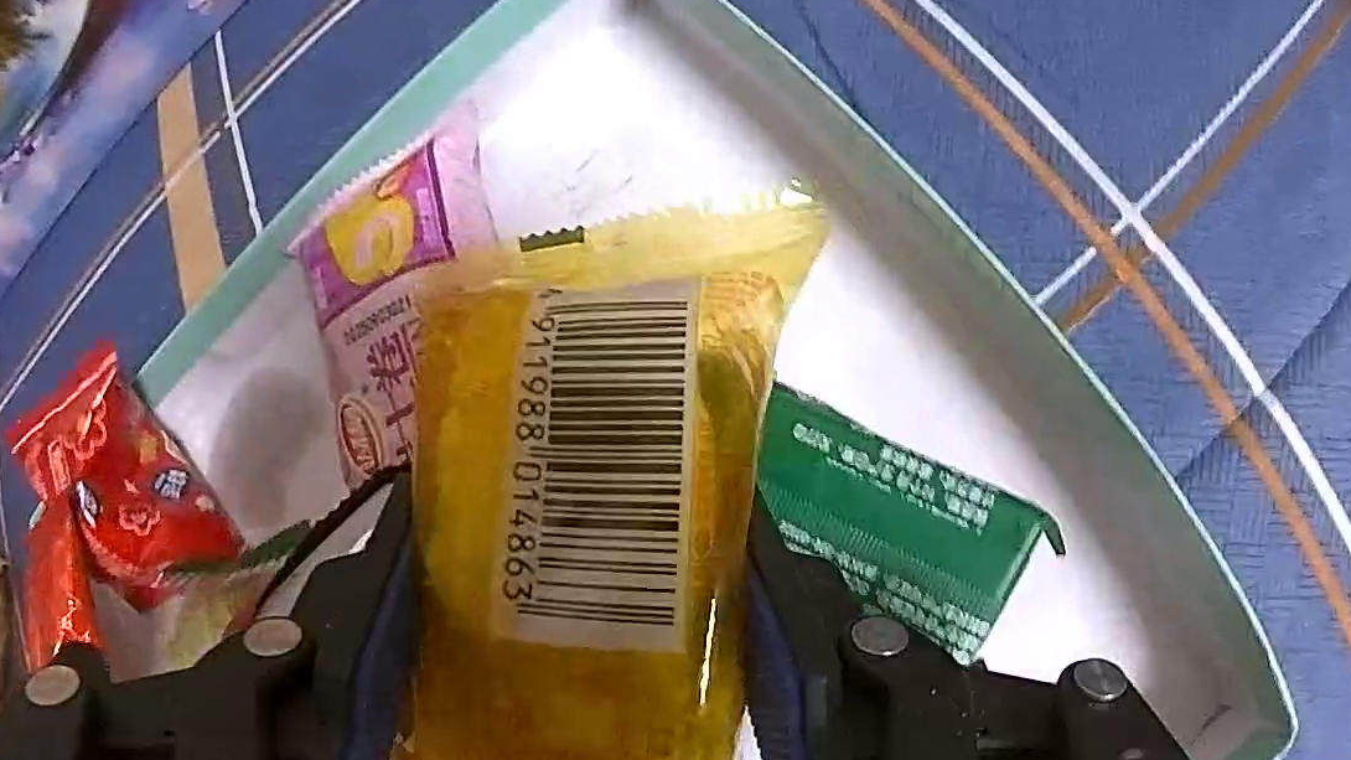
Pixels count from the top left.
The length of the barcode label is about 4.5 centimetres.
The estimated width of the barcode label is 2.2 centimetres.
The actual distance between the green packet at 927,541 and the barcode label at 598,523 is close to 5.8 centimetres.
